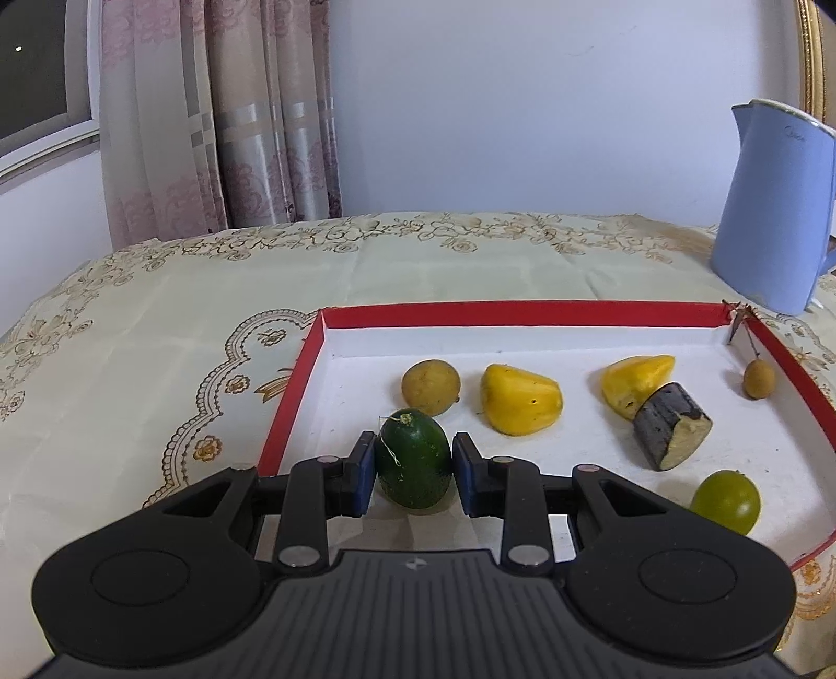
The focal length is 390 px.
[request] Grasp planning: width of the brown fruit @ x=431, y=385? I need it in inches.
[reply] 1.1 in
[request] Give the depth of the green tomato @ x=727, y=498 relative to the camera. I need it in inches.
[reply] 4.5 in
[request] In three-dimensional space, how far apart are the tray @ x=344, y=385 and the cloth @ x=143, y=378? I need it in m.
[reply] 0.156 m
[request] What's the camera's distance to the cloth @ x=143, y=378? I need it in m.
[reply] 0.234 m
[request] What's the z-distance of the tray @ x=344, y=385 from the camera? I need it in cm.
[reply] 22.4 cm
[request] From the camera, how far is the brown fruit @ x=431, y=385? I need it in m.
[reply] 0.188 m
